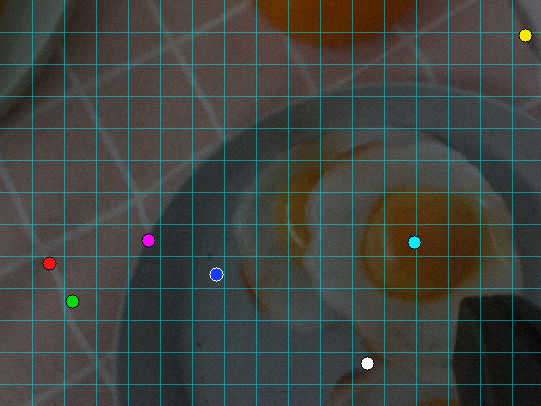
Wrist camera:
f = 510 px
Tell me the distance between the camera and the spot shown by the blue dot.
7.7 inches
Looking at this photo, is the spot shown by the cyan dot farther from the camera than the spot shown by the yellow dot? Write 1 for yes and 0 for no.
0
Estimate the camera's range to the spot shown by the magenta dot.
7.2 inches
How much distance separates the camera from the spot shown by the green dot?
7.8 inches
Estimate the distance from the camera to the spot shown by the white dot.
7.3 inches
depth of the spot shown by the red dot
7.9 inches
